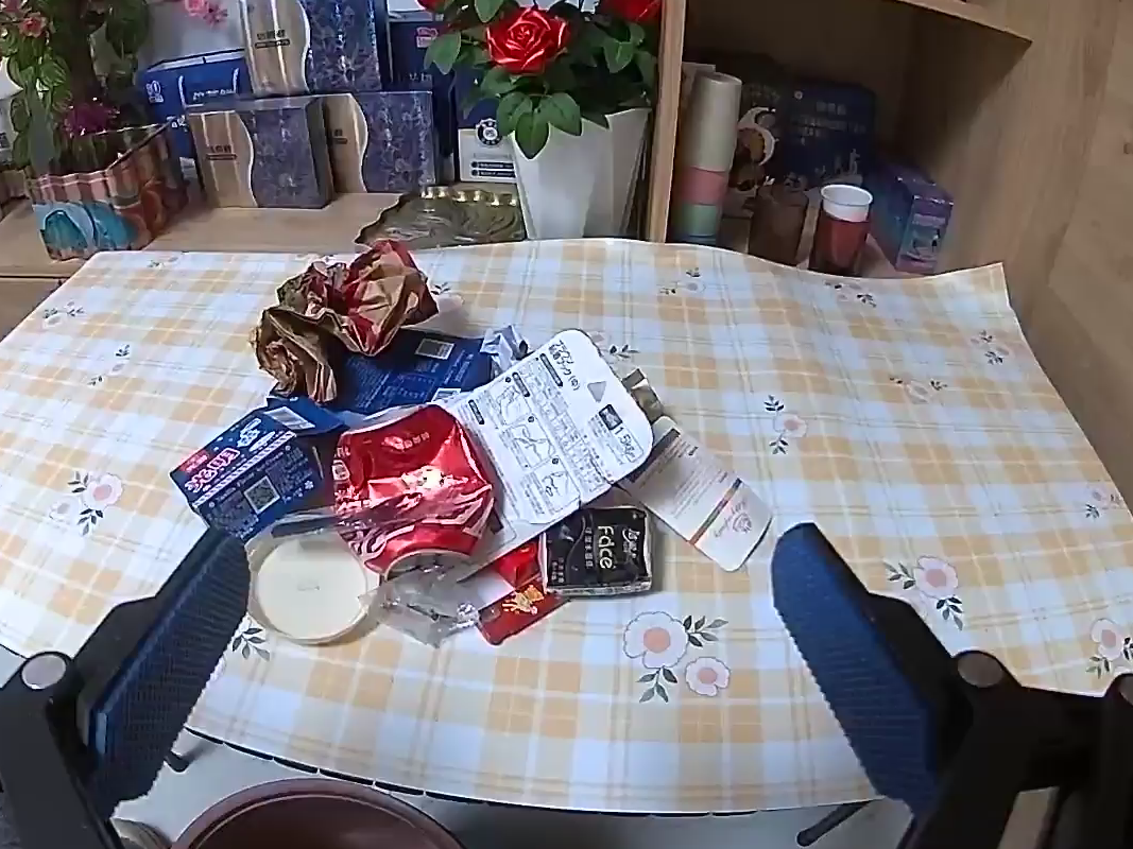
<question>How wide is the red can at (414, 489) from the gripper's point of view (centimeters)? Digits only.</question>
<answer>9.5</answer>
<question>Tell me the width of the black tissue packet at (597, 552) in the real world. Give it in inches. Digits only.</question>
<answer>2.5</answer>
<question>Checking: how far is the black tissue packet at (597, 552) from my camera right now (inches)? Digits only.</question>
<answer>14.7</answer>
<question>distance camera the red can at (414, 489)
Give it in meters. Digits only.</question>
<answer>0.377</answer>
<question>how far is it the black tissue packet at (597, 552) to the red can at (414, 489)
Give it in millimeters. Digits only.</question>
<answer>114</answer>
